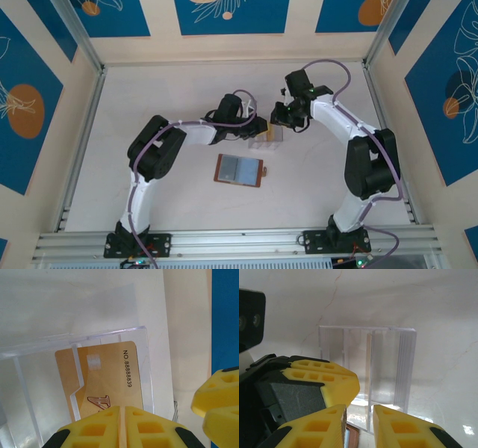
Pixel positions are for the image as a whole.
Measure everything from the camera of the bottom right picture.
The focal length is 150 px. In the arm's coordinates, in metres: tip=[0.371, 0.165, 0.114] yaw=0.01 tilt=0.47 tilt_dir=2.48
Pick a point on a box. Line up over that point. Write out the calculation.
Box: pixel (388, 362)
Going straight down, the gripper lands at: (388, 372)
Gap right in the image ≈ -0.001 m
Gap up in the image ≈ 0.012 m
Image right, in the arm's axes = (cos(yaw), sin(yaw)) = (cos(0.01), sin(0.01)) = (1.000, 0.010)
Image up, in the arm's axes = (-sin(yaw), cos(yaw)) = (-0.010, 1.000)
Move = gap right × image right + gap up × image up = -0.001 × (1.000, 0.010) + 0.012 × (-0.010, 1.000) = (-0.001, 0.012) m
New position = tip + move = (0.371, 0.165) + (-0.001, 0.012) = (0.370, 0.177) m
Distance to move = √((-0.001)² + 0.012²) = 0.012 m
Lined up before the move (within 0.02 m)? 0.012 < 0.02, so yes
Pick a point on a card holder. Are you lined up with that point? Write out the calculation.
Card holder: pixel (353, 437)
Going straight down, the gripper lands at: (388, 372)
Gap right in the image ≈ -0.049 m
Gap up in the image ≈ -0.108 m
Image right, in the arm's axes = (cos(yaw), sin(yaw)) = (cos(0.01), sin(0.01)) = (1.000, 0.010)
Image up, in the arm's axes = (-sin(yaw), cos(yaw)) = (-0.010, 1.000)
Move = gap right × image right + gap up × image up = -0.049 × (1.000, 0.010) + (-0.108) × (-0.010, 1.000) = (-0.048, -0.108) m
New position = tip + move = (0.371, 0.165) + (-0.048, -0.108) = (0.323, 0.057) m
Distance to move = √((-0.048)² + (-0.108)²) = 0.118 m
Lined up (within 0.02 m)? 0.118 ≥ 0.02, so no
